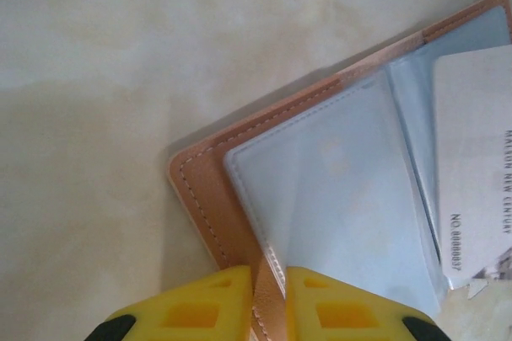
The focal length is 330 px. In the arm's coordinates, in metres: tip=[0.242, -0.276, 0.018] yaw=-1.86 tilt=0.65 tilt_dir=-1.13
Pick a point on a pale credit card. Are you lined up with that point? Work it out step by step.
Pale credit card: pixel (486, 87)
Where the gripper would land if lowered straight down: (264, 280)
Error right in the image ≈ 0.072 m
Error up in the image ≈ 0.059 m
Image right, in the arm's axes = (cos(yaw), sin(yaw)) = (cos(-1.86), sin(-1.86)) = (-0.285, -0.958)
Image up, in the arm's axes = (-sin(yaw), cos(yaw)) = (0.958, -0.285)
Move = error right × image right + error up × image up = 0.072 × (-0.285, -0.958) + 0.059 × (0.958, -0.285) = (0.036, -0.086) m
Goal = tip + move = (0.242, -0.276) + (0.036, -0.086) = (0.278, -0.362) m
Length of the move = √(0.036² + (-0.086)²) = 0.093 m
Lined up (within 0.02 m)? 0.093 ≥ 0.02, so no
